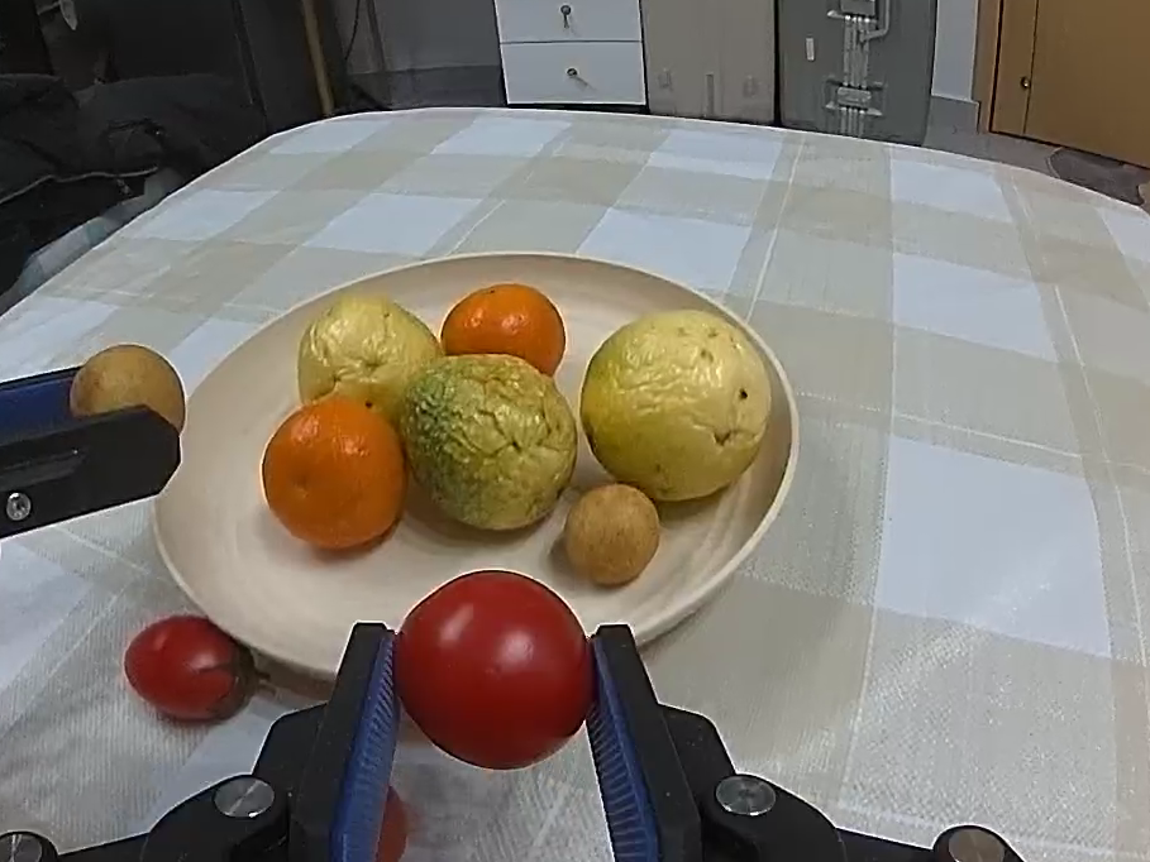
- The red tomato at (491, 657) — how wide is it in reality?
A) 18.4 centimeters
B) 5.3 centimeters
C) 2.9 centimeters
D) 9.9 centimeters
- C
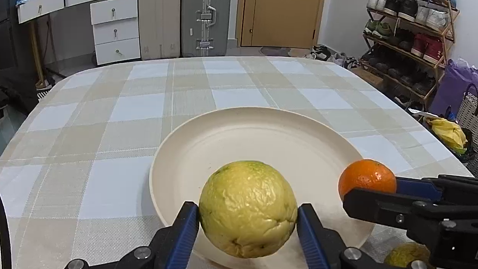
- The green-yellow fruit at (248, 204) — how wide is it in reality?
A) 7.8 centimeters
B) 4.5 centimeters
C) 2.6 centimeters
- B
